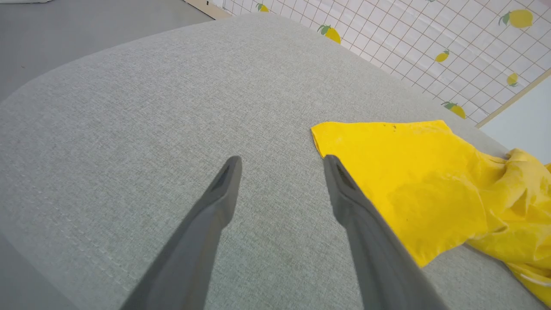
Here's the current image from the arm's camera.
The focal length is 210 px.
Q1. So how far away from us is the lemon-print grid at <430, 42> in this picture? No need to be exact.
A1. 72 centimeters

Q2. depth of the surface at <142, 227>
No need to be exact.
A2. 13 centimeters

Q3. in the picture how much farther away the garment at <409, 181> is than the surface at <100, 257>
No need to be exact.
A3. 8 centimeters

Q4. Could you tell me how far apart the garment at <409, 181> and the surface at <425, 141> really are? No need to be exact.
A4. 7 centimeters

